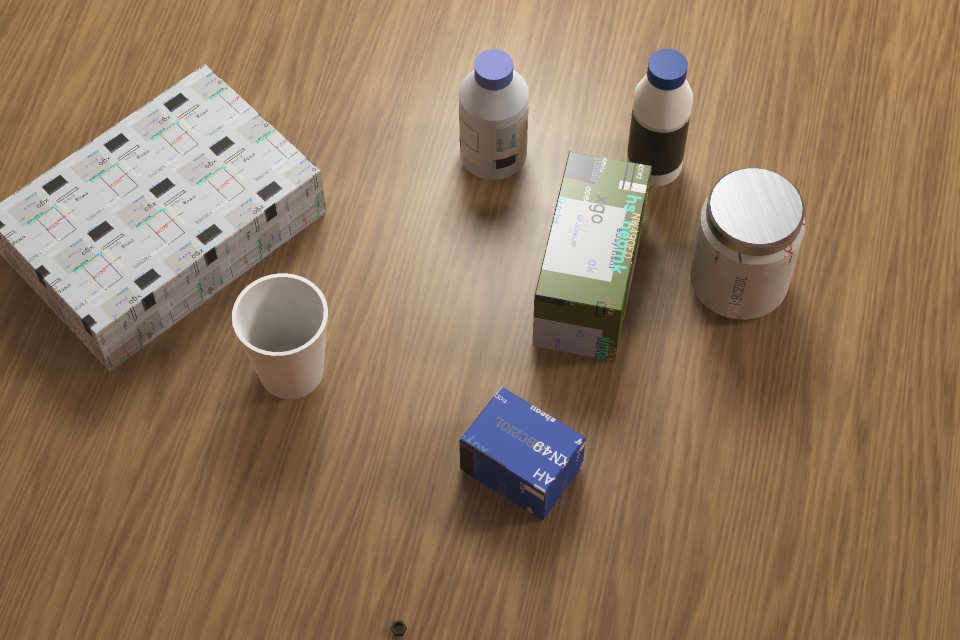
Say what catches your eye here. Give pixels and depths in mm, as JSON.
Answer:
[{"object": "box", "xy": [522, 453], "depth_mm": 1217}]

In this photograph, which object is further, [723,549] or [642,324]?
[642,324]

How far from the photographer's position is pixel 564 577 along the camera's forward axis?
4.005 ft

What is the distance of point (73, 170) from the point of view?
1.33 metres

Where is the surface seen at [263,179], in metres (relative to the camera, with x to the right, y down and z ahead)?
(-0.168, -0.109, 1.328)

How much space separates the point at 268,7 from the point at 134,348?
35.5 cm

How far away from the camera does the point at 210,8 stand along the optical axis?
4.897 ft

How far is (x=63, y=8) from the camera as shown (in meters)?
1.49

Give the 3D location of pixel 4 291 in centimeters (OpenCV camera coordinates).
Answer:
(-37.3, -2.2, 134.5)

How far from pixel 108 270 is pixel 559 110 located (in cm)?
40.0

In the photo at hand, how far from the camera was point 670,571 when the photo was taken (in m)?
1.22

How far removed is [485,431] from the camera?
1.23 m

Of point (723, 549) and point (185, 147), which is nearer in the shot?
point (723, 549)

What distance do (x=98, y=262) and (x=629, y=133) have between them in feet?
1.41

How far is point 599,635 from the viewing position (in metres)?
1.20

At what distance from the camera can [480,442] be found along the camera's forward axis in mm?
1222

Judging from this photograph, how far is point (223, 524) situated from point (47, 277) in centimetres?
23.0
